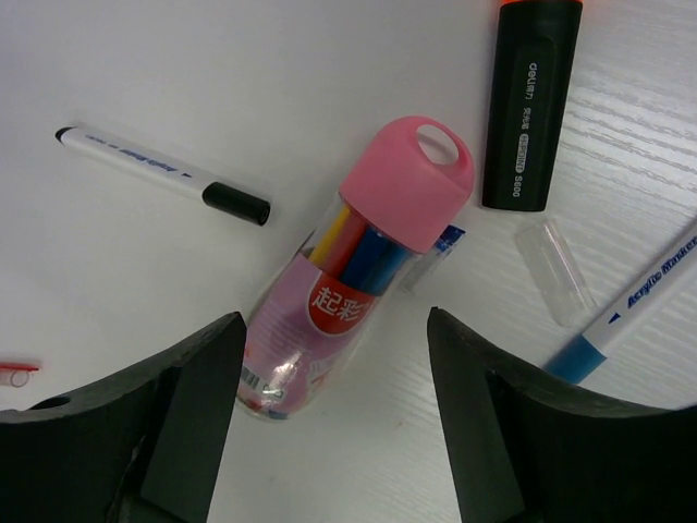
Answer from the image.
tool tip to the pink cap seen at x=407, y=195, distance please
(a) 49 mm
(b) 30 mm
(a)

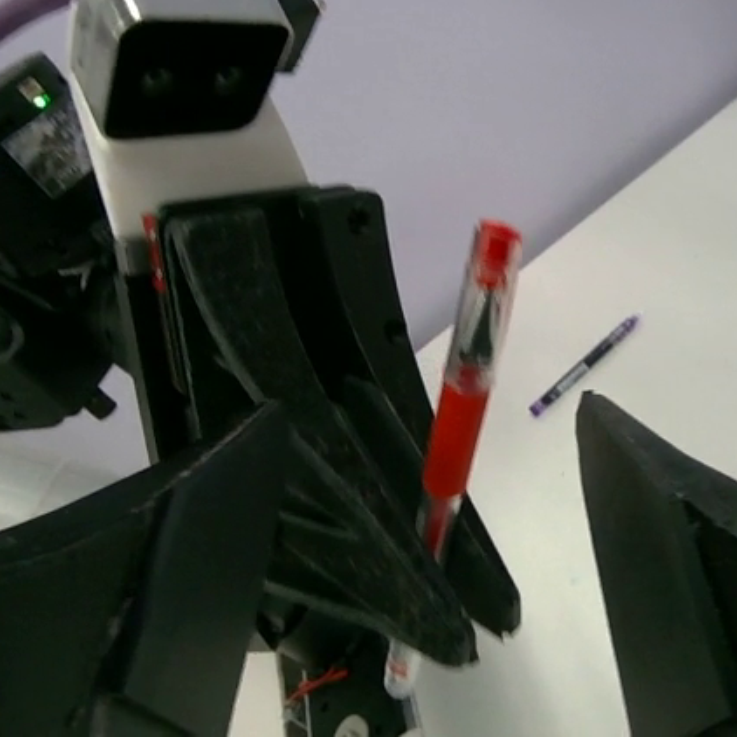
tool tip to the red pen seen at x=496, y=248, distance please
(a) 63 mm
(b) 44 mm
(b)

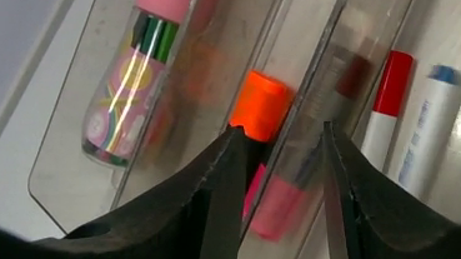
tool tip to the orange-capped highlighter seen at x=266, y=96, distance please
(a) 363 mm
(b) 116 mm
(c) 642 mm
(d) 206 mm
(b)

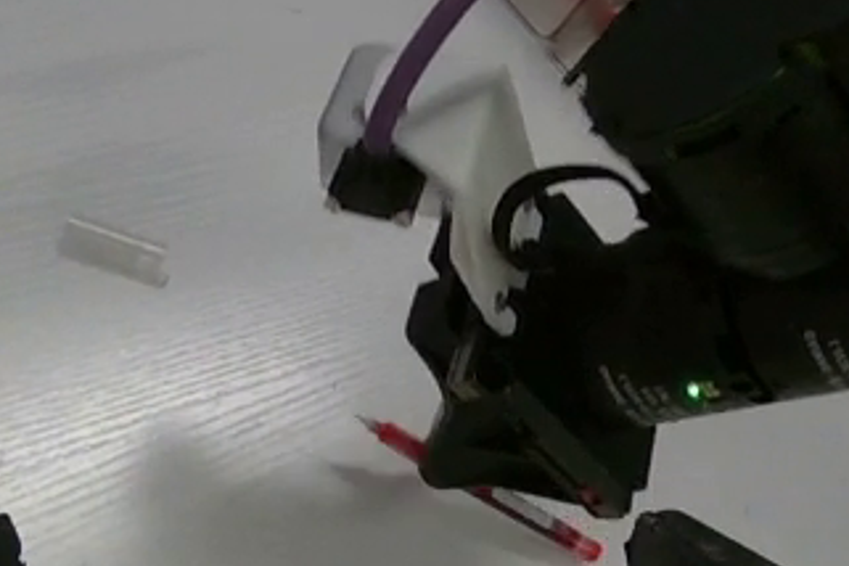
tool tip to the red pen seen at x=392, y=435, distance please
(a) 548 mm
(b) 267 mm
(b)

